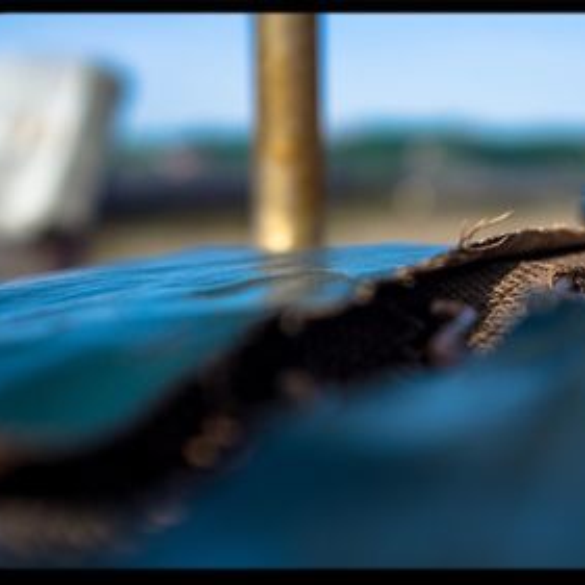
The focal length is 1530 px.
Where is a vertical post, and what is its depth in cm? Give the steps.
Position in the image: (286, 136)
Edges: (286, 15), (288, 250)
Span in pixels = sqrt((288 - 286)^2 + (250 - 15)^2) = 235 px
True span ≈ 18.0 cm
Distance from the camera = focal length * true span / span in pixels = 1530 * 18.0 / 235 = 117.2 cm
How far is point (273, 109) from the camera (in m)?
1.162
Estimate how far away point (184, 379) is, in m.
0.636
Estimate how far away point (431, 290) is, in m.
0.735
